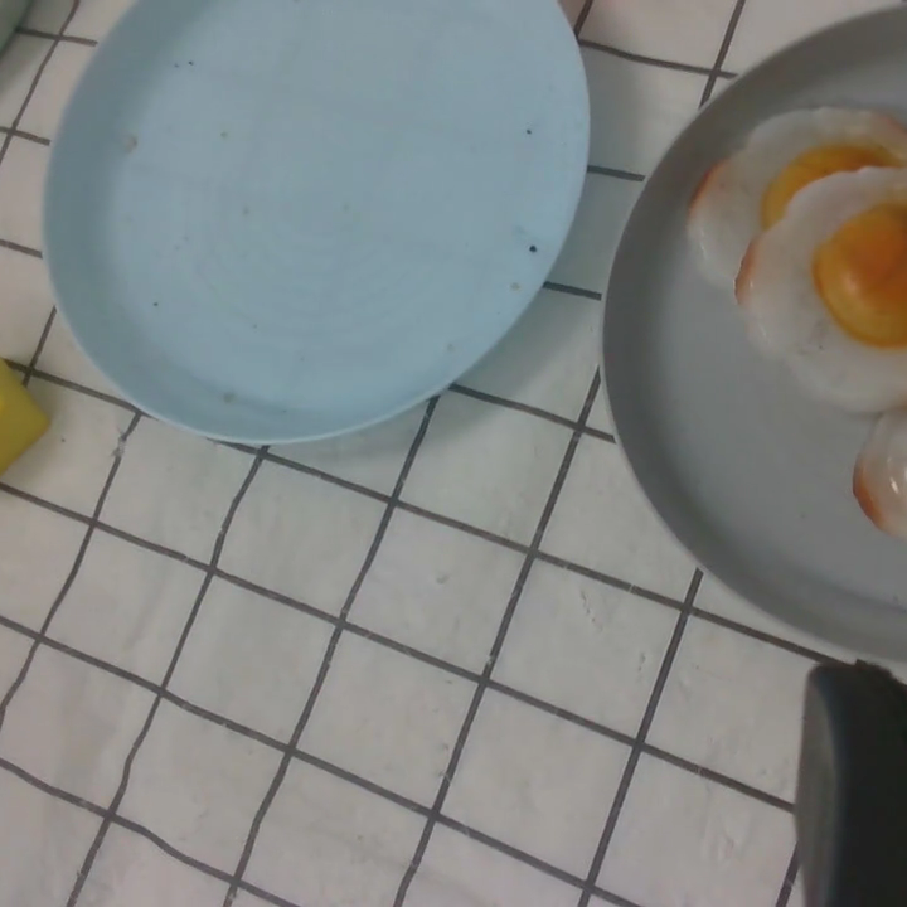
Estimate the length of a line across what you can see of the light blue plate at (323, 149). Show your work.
Real size ≈ 18.1 cm
Opposite edges: (45, 221), (570, 221)
Size in the image = 570 - 45 = 525 px
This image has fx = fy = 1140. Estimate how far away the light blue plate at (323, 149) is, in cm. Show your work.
Depth = focal length × real size / size in the image = 1140 × 18.1 / 525 = 39.3 cm
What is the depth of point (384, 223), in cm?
37.2
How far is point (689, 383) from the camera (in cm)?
33.3
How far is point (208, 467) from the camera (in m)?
0.371
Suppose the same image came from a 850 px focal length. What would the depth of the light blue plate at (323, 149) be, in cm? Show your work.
Depth = focal length × real size / size in the image = 850 × 18.1 / 525 = 29.3 cm
